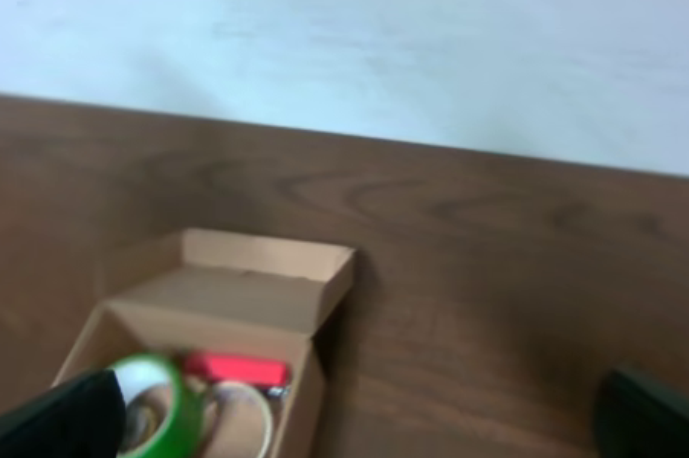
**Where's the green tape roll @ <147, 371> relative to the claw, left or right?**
left

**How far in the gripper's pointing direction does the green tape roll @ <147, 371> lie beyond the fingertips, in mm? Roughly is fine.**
approximately 263 mm

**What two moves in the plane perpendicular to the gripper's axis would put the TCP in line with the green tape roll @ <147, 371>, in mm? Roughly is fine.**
left 181 mm; down 221 mm

